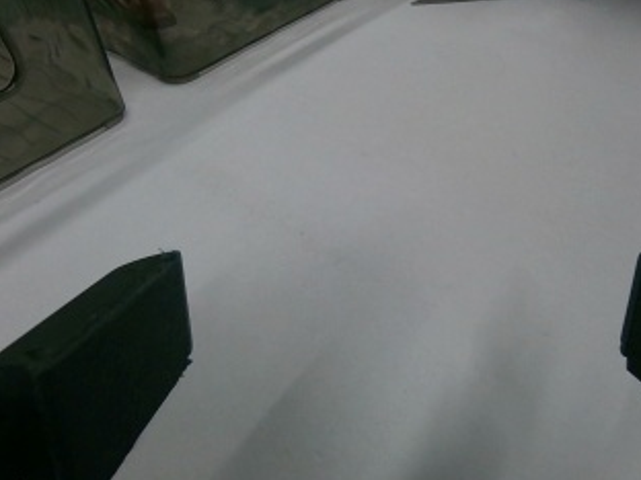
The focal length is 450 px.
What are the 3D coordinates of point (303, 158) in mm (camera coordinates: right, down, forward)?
(-7, -34, 191)

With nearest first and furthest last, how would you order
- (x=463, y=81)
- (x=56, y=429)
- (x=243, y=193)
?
(x=56, y=429), (x=243, y=193), (x=463, y=81)

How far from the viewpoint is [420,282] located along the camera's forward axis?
0.15 m

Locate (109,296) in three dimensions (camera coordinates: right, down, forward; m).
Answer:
(-0.032, 0.009, 0.072)

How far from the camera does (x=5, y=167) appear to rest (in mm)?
174

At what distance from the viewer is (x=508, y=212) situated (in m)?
0.17

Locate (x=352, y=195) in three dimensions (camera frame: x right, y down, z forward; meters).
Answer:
(0.013, -0.018, 0.178)

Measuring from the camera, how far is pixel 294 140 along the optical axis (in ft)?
0.65

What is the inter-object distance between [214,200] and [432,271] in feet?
0.28

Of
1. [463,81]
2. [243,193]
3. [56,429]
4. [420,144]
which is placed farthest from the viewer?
[463,81]

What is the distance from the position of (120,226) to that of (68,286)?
2.7 centimetres

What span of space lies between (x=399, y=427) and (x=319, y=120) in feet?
0.46

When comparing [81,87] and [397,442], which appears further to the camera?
[81,87]

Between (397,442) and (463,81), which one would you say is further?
(463,81)

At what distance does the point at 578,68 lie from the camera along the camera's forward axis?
0.25 m

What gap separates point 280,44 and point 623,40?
222 millimetres

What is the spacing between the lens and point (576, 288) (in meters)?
0.15

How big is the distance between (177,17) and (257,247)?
4.56 inches

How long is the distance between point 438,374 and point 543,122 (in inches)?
5.86

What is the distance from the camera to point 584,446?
4.63 inches

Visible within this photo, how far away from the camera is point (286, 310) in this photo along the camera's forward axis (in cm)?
14.6

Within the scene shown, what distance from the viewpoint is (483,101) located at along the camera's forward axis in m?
0.22

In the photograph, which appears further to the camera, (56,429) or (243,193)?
(243,193)
